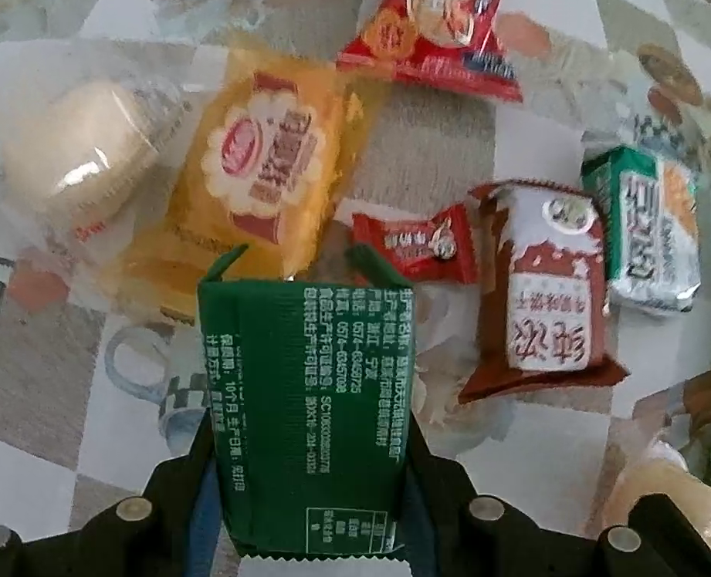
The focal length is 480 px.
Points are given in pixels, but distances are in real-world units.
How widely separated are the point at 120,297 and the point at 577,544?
0.516 ft

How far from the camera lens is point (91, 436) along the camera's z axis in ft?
0.47

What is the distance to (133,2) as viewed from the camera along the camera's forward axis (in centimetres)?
18.3

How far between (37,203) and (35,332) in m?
0.06

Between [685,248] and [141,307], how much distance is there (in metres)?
0.21

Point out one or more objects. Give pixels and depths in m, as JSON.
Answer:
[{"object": "green packet", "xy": [306, 403], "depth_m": 0.087}]

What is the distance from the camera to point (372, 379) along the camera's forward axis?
0.09 m

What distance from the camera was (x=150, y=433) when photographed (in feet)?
0.48

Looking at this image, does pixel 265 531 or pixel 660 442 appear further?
pixel 660 442

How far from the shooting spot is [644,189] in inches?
6.27

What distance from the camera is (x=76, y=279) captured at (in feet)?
0.51

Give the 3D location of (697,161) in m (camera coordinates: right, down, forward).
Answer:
(0.188, -0.069, 0.202)

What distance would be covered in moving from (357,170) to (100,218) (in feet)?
0.31

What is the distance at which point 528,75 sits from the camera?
0.20 metres

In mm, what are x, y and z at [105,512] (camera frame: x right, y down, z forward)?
(-44, 40, 69)

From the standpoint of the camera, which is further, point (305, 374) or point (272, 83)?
point (272, 83)

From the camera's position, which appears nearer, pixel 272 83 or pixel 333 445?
pixel 333 445

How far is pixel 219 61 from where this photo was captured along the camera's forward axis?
0.18 m
